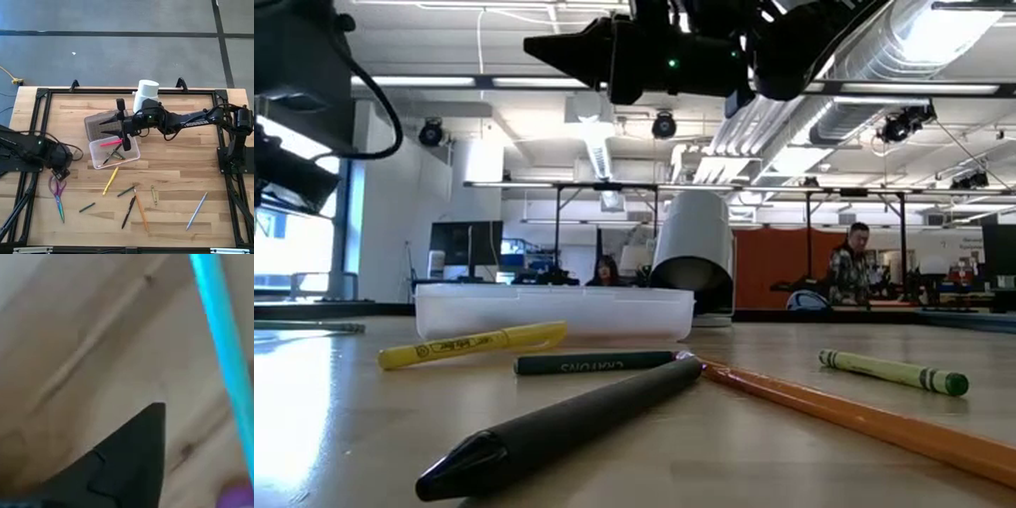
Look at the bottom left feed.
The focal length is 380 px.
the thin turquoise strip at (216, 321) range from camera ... 0.105m
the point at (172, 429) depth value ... 0.125m
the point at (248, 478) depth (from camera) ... 0.130m
